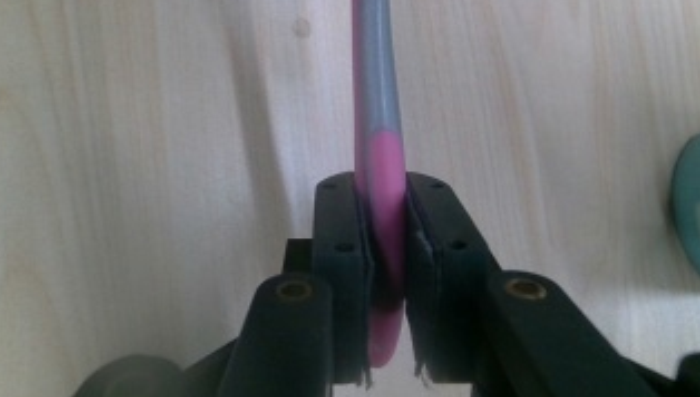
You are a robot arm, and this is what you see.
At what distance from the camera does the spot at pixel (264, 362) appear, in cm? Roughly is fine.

~6 cm

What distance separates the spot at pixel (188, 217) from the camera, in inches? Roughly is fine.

~5 in

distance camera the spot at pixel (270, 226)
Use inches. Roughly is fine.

~5 in

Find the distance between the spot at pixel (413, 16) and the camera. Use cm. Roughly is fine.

~16 cm

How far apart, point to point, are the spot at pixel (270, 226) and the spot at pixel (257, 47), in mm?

~53 mm

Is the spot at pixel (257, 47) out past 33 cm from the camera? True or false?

False

